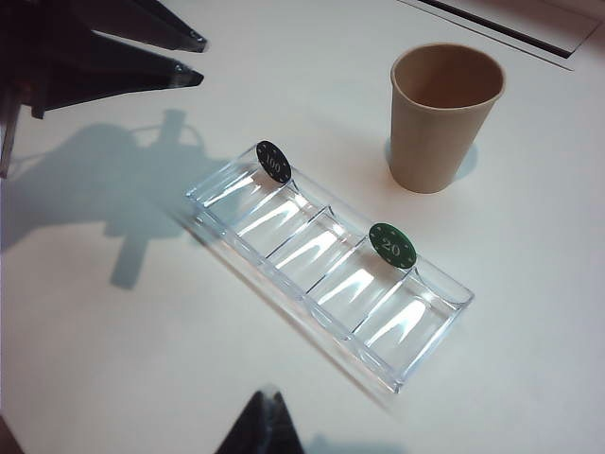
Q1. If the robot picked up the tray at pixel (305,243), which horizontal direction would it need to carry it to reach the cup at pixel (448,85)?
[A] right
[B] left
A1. [A]

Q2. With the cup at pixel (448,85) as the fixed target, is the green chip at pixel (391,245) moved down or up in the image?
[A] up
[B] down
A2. [A]

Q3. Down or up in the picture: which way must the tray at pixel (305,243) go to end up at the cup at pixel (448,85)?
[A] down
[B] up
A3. [B]

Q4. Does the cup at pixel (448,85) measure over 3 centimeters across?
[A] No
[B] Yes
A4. [B]

